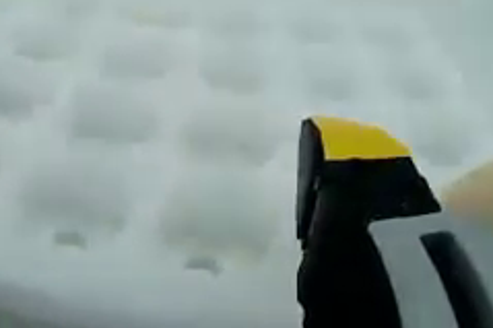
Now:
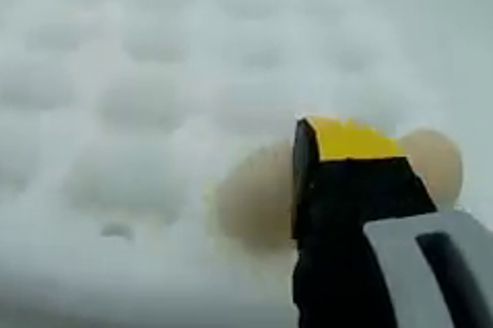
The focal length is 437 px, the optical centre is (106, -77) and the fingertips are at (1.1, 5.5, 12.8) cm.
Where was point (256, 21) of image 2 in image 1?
[319, 45]
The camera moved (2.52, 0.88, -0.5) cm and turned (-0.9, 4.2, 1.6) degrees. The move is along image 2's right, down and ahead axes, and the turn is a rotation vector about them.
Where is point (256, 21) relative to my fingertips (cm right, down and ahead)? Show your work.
Match in image 1: (319, 45)
Lens distortion: too large to triangulate
Depth ≈ 24.7 cm
Right of the camera ≈ 9.0 cm
Down from the camera ≈ 5.9 cm
Offset = (right, down, depth) − fingertips = (9.0, 5.9, 24.7) − (1.1, 5.5, 12.8) = (7.9, 0.4, 11.9) cm
Would closing now pinch that exact spot? no
